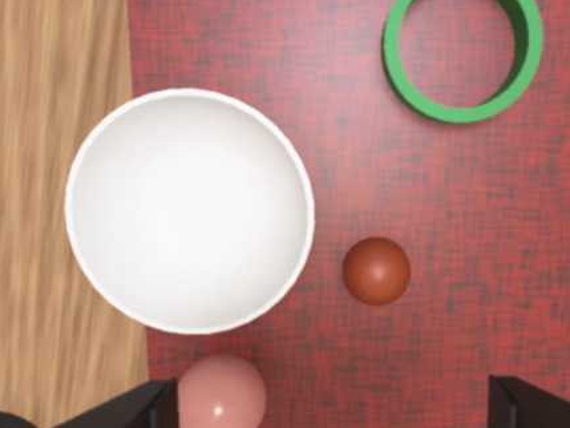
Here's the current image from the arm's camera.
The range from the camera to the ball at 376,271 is 12 in.
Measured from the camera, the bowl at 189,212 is 13 in away.
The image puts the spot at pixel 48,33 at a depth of 13 in.
